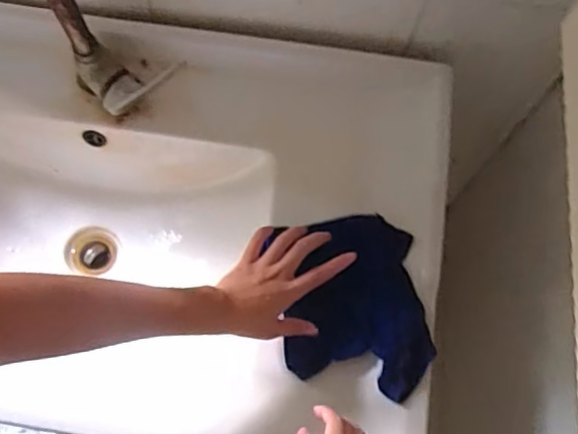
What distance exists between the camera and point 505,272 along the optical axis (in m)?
1.00

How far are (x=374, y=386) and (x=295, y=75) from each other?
36.7 cm

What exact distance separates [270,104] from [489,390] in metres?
0.63

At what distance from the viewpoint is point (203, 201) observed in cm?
76.0

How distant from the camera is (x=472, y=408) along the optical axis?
101.7cm

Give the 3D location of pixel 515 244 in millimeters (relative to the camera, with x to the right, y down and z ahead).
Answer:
(353, 49, 978)

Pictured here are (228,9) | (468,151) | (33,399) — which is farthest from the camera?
(468,151)

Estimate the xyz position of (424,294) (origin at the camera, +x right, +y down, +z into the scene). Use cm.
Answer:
(13.9, 8.3, 63.0)

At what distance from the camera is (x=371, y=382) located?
58.5 cm

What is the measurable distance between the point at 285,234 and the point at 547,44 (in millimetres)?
361

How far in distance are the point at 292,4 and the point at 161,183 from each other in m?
0.26

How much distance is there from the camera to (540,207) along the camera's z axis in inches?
36.74

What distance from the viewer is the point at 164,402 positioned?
557mm

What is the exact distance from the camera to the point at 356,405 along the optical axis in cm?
57.7

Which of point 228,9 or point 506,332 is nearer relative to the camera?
point 228,9

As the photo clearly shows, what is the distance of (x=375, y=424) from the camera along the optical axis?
567 mm

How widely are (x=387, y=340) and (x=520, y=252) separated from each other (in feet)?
1.51

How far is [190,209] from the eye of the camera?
0.76 metres

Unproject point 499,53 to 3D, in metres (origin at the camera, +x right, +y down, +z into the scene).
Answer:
(0.236, -0.181, 0.741)

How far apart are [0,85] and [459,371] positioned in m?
0.84

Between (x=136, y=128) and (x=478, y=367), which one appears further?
(x=478, y=367)

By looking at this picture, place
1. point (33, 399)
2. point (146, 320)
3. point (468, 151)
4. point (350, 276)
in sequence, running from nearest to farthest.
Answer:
point (146, 320)
point (33, 399)
point (350, 276)
point (468, 151)

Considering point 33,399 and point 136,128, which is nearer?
point 33,399
